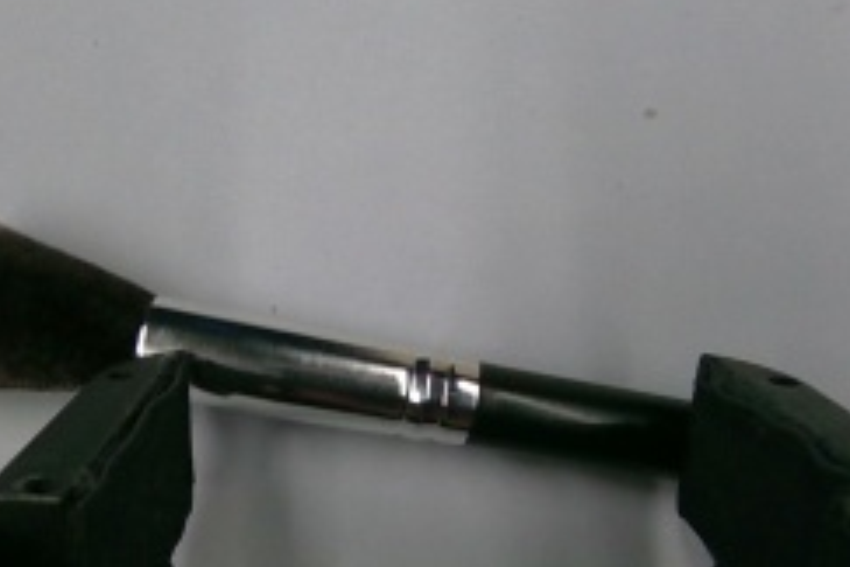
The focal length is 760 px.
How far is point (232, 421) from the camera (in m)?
0.102
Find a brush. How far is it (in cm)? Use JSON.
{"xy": [36, 316], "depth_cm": 10.0}
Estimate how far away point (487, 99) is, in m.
0.127
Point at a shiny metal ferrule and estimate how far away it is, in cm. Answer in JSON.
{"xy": [274, 369], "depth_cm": 9.3}
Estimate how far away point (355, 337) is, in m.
0.109
